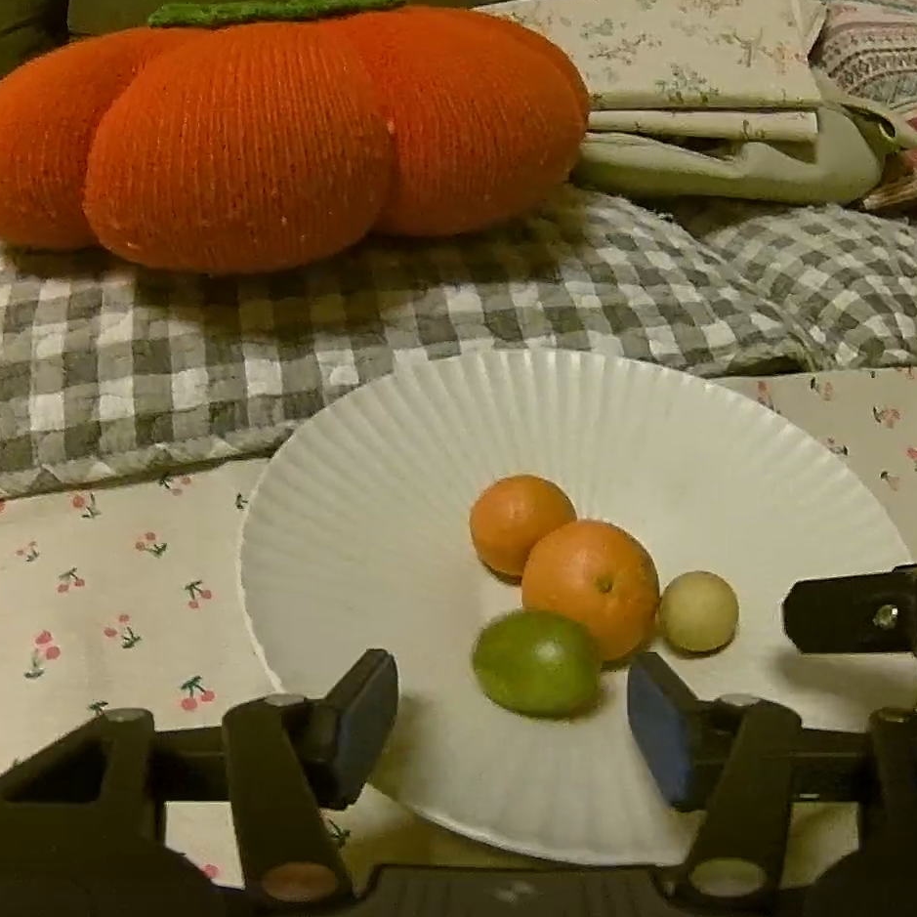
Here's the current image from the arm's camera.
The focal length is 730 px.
<question>Is the green fruit at 535,661 or the orange pumpkin cushion at 254,145 the nearer one? Return JSON.</question>
<answer>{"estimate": "green fruit"}</answer>
<question>For a 0.048 meters opening, is the green fruit at 535,661 narrow enough? Return JSON.</question>
<answer>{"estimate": true}</answer>
<question>What is the distance between the camera and the white plate at 356,551 (metres)? Return JSON.</question>
<answer>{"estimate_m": 0.222}</answer>
